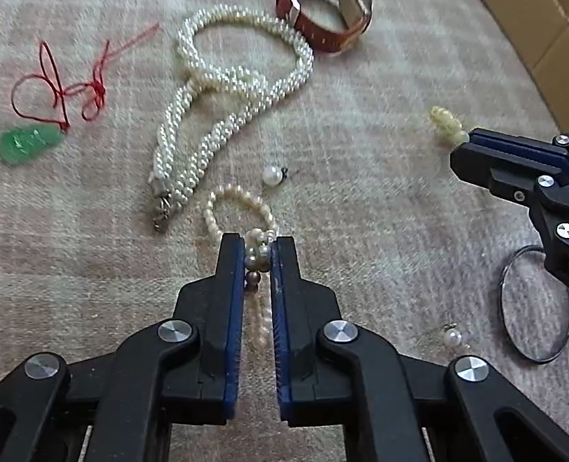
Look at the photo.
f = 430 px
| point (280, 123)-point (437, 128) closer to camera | Point (280, 123). |
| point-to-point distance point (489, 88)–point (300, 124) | 16 centimetres. |
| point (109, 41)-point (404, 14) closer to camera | Point (109, 41). |
